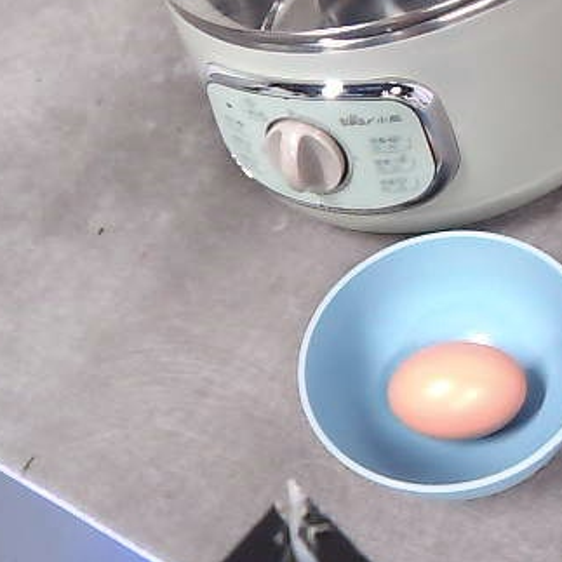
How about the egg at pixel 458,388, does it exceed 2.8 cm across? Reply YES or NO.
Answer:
YES
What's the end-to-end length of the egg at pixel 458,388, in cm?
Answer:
5.9
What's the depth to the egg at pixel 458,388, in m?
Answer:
0.327
